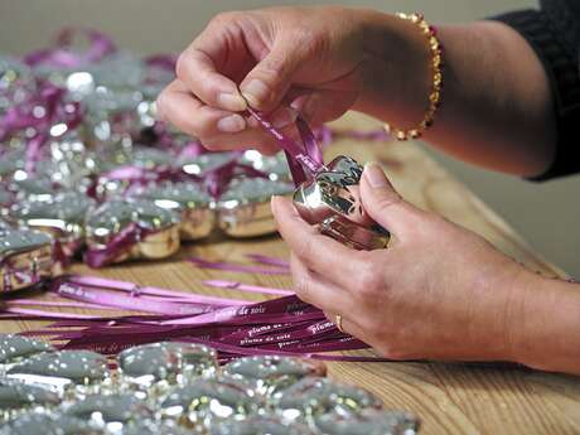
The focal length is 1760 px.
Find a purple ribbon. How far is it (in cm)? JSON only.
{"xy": [294, 150], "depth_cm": 82.1}
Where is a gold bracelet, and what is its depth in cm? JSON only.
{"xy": [435, 80], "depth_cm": 94.3}
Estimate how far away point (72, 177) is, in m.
0.991
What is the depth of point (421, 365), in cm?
76.1
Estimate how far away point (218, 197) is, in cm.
93.0
